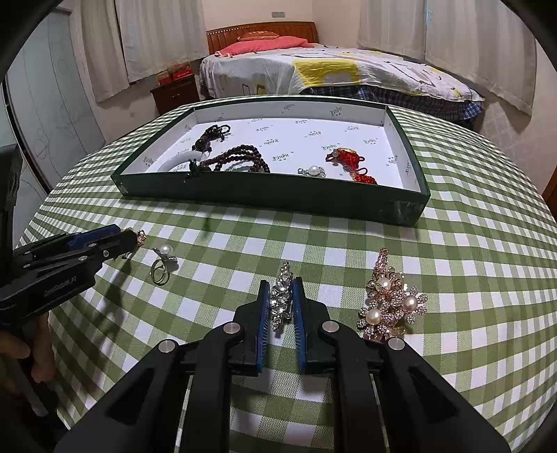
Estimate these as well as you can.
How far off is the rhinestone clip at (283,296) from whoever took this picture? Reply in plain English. The z-distance from the camera to the rhinestone clip at (283,296) is 0.119 metres.
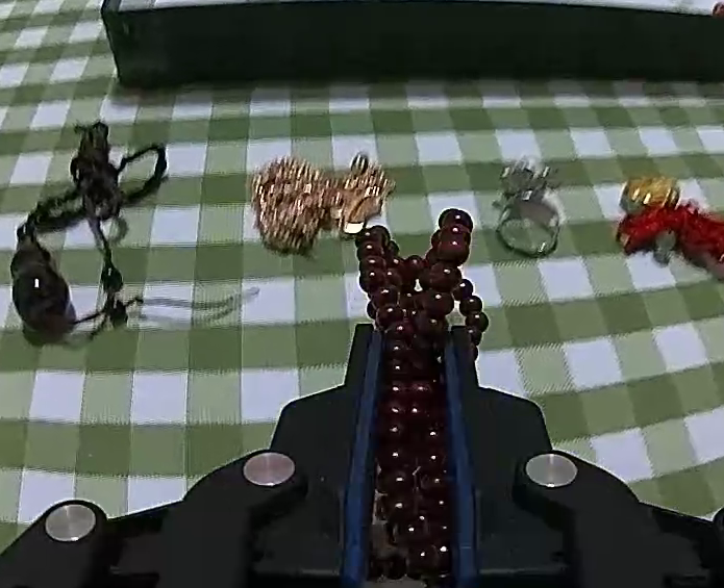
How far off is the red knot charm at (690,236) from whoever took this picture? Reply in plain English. The z-distance from the camera to the red knot charm at (690,236) is 0.183 metres.
